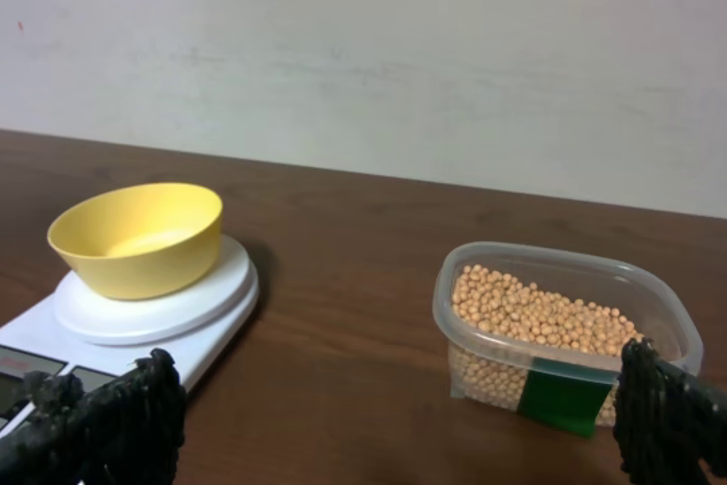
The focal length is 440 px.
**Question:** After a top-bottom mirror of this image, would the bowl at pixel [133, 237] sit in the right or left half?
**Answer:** Left.

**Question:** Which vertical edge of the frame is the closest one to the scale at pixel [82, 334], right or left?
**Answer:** Left.

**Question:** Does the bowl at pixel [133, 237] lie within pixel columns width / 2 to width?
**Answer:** No.

